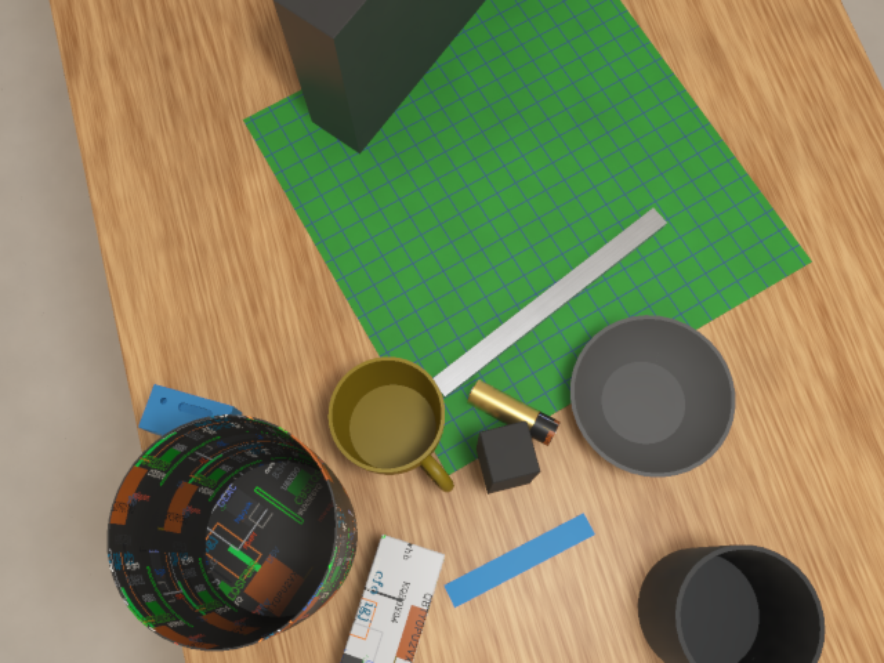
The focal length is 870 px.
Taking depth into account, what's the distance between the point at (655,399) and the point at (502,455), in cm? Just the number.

16.1

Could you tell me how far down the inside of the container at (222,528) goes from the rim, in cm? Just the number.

17.1

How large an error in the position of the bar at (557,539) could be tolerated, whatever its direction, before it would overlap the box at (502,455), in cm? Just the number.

3.7

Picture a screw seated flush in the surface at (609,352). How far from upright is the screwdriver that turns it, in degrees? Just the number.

49

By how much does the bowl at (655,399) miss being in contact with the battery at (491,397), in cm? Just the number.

1.6

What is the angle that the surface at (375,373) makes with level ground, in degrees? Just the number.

86

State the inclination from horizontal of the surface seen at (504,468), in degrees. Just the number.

0

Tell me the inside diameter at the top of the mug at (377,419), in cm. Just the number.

7.7

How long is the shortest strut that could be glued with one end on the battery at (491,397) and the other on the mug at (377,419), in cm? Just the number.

2.3

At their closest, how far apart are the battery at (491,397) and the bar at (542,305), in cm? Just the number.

0.6

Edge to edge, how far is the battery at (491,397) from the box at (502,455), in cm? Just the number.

0.4

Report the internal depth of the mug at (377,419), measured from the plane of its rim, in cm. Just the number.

6.2

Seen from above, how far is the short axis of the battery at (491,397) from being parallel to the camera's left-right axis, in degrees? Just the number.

59

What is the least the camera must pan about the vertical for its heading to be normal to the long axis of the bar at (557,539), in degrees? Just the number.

26

